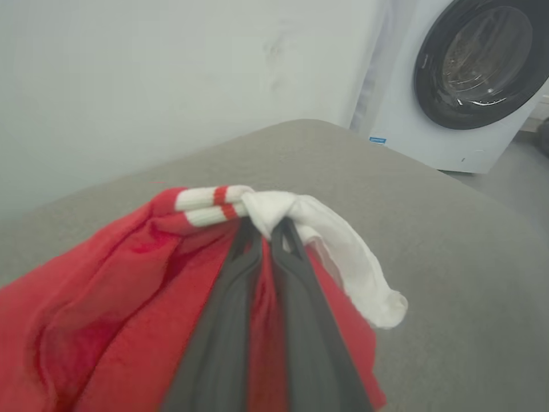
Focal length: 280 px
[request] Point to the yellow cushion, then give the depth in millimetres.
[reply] No yellow cushion in this image.
[request] Is a white washing machine in the frame? (yes/no)
[reply] Yes.
[request] Estimate how far pixel (327, 136) lies from pixel (198, 109) in the physical scene. Report lengths in millimetres. Just the number.
[reply] 271
[request] closer to camera: pixel (363, 130) or pixel (334, 48)?
[reply] pixel (334, 48)
